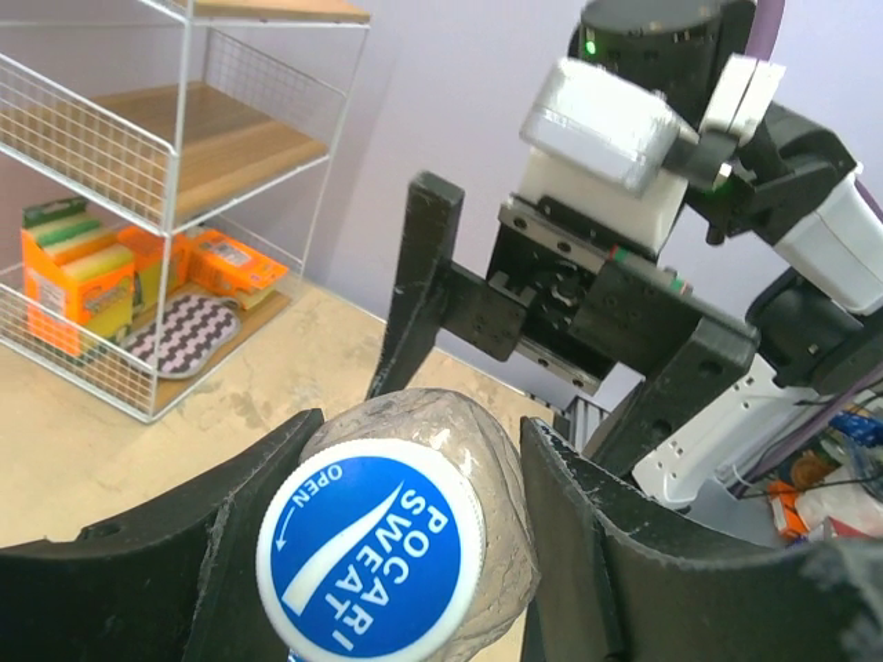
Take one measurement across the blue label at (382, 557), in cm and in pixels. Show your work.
Actual span ≈ 3.1 cm
Edge pixels: (271, 557), (460, 557)
Span in pixels = 460 - 271 = 189 px
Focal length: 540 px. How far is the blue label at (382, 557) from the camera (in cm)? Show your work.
Distance = focal length × actual span / span in pixels = 540 × 3.1 / 189 = 8.9 cm
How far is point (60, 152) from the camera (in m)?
0.45
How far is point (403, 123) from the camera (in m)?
0.78
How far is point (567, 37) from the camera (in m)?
0.67
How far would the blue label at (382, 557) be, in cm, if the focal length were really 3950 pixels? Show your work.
Distance = focal length × actual span / span in pixels = 3950 × 3.1 / 189 = 64.8 cm
